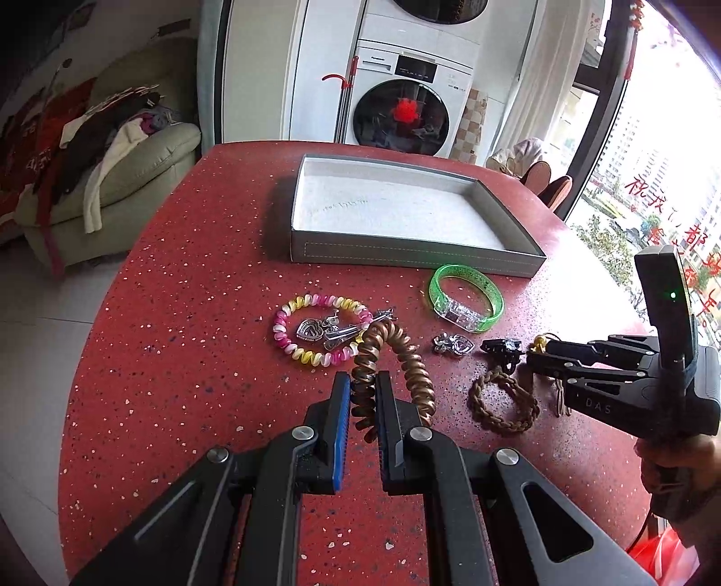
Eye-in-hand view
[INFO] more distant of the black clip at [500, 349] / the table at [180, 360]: black clip
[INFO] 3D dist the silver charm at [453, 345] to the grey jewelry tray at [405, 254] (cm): 9.5
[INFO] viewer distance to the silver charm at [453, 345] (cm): 20.8
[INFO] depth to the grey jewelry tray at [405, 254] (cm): 25.2
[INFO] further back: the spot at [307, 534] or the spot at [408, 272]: spot at [408, 272]
